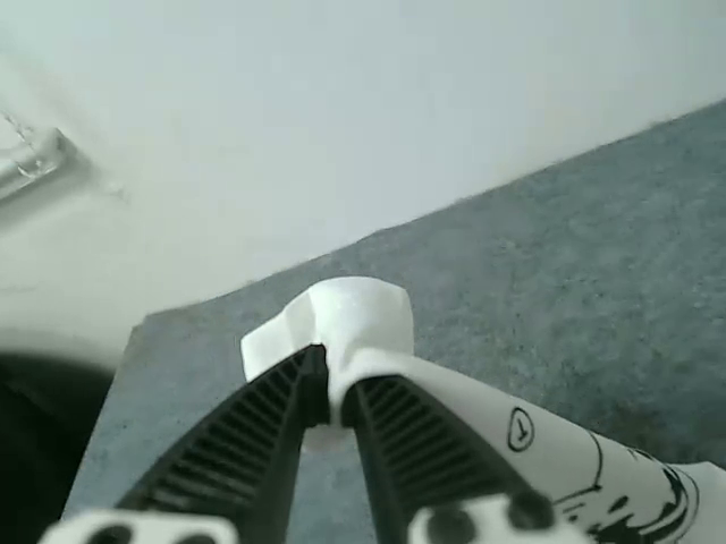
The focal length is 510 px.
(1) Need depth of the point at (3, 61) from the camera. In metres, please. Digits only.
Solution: 0.485
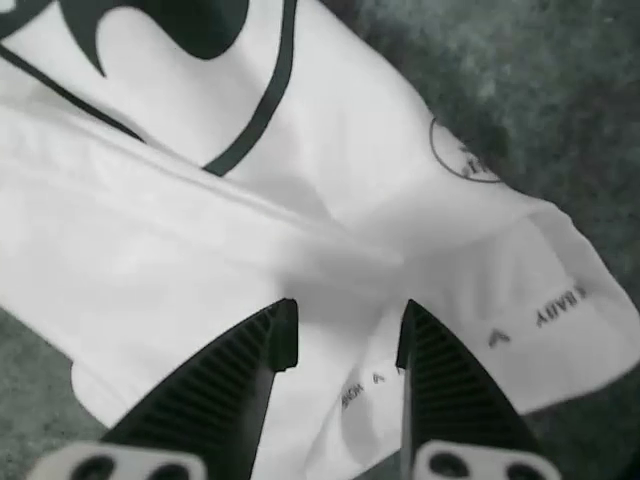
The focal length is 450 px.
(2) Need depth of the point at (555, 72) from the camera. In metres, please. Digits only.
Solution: 0.129
